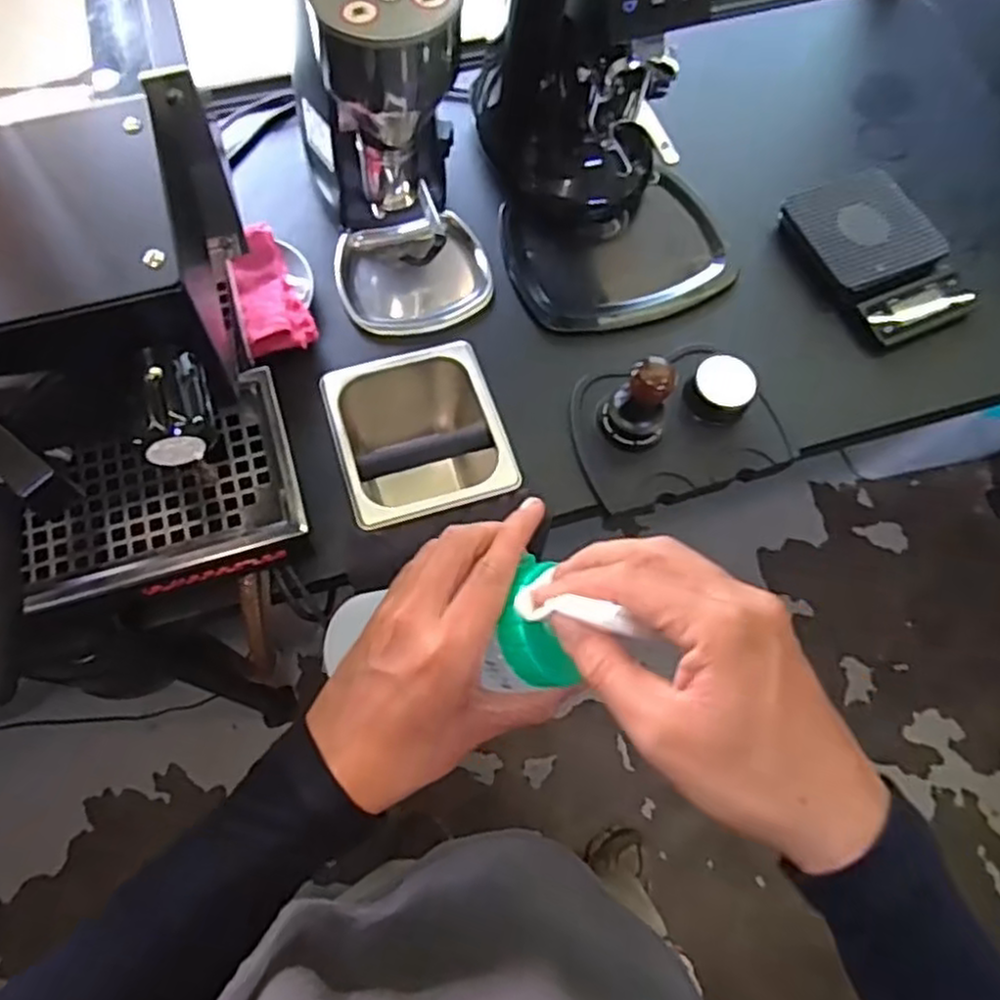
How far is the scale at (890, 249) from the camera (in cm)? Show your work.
Edges: (820, 185), (936, 330)
True size ≈ 20.0 cm
Apparent size = √((936 − 820)² + (330 − 185)²) = 186 px
Focal length ≈ 740 px
Depth = focal length × true size ÷ apparent size = 740 × 20.0 ÷ 186 = 79.6 cm
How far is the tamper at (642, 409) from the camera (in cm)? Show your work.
Edges: (674, 367), (612, 442)
True size ≈ 9.1 cm
Apparent size = √((674 − 612)² + (442 − 367)²) = 97 px
Depth = focal length × true size ÷ apparent size = 740 × 9.1 ÷ 97 = 69.4 cm
